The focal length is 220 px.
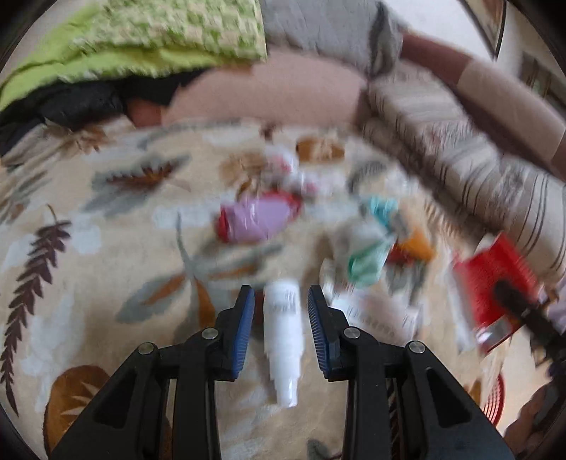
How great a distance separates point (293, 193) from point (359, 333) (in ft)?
0.735

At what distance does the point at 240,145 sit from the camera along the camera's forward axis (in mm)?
349

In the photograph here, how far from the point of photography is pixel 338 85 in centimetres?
50.7

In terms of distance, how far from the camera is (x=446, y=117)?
416mm

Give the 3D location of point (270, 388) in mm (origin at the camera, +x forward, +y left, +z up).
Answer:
(131, 8, -112)

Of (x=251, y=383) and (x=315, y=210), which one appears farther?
(x=315, y=210)

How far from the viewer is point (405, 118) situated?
44.1cm

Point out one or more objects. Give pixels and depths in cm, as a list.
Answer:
- small white bottle (285, 336): 14.3 cm

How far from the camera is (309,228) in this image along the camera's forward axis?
25.7 centimetres

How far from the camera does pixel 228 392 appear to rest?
12.2cm

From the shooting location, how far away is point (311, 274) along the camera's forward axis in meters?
0.215

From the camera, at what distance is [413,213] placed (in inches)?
13.73

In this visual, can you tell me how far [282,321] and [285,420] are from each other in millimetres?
79

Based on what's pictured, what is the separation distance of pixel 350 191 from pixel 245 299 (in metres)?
0.287

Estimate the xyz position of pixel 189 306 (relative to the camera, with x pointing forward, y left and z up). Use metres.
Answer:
(0.158, 0.074, -0.058)

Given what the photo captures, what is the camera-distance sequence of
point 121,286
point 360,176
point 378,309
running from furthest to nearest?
point 360,176
point 378,309
point 121,286

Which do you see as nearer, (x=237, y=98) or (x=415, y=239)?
(x=415, y=239)

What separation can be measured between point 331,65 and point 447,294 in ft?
2.199
